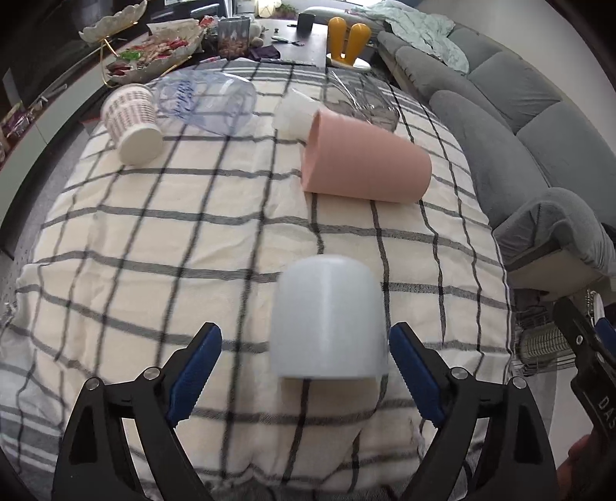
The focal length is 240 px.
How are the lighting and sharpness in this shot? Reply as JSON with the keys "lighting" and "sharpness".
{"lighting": "bright indoor light", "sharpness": "mostly clear, a little soft"}
Estimate how far from the lens the white cup seen at 329,320 is. A rough figure will do.
103 millimeters.
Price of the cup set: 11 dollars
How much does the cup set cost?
11 dollars
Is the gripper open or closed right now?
Open
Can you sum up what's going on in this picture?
A two-fingered gripper reaches toward an upside-down pale cup on a table with a checked cloth, with other cups lying beyond it and a grey sofa to the right.
